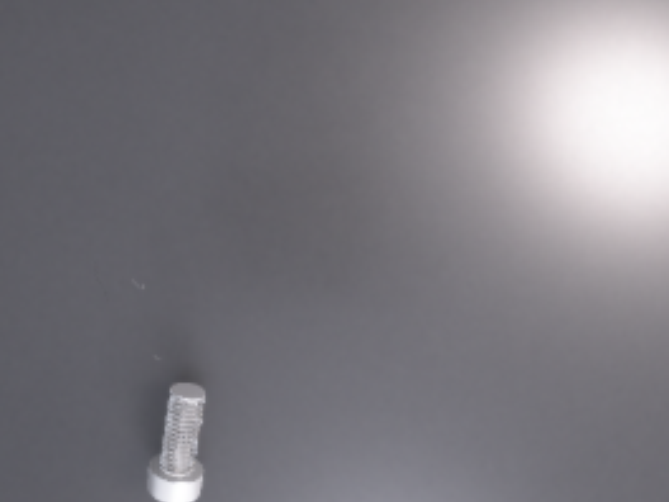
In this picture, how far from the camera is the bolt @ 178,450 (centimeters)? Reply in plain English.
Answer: In camera coordinates, the bolt @ 178,450 has a depth of 25.4 cm.
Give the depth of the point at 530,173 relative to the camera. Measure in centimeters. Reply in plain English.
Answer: The point at 530,173 appears at a camera distance of 25.7 cm.
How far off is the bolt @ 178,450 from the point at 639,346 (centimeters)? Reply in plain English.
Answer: Going straight from the point at 639,346 to the bolt @ 178,450 covers 22.0 cm.
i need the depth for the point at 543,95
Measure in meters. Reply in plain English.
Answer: The distance from the camera to the point at 543,95 is 0.250 m.
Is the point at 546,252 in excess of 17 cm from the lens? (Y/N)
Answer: Y
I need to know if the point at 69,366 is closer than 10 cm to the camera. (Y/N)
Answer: N
